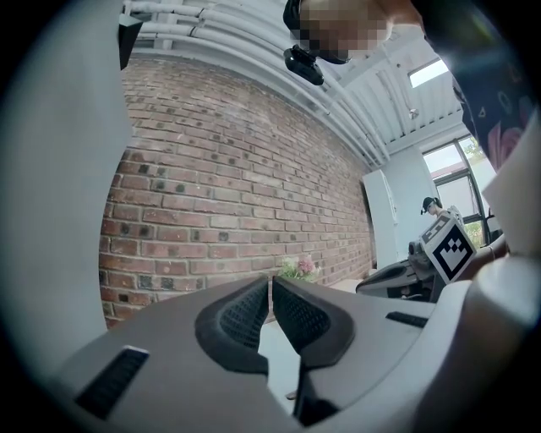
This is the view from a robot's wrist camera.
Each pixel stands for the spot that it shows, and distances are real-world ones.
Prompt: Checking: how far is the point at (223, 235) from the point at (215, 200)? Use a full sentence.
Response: From the point at (223, 235) to the point at (215, 200) it is 15.5 cm.

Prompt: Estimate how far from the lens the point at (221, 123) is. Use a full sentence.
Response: Along the camera's viewing axis, the point at (221, 123) is 61.0 cm out.

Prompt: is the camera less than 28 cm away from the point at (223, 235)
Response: no

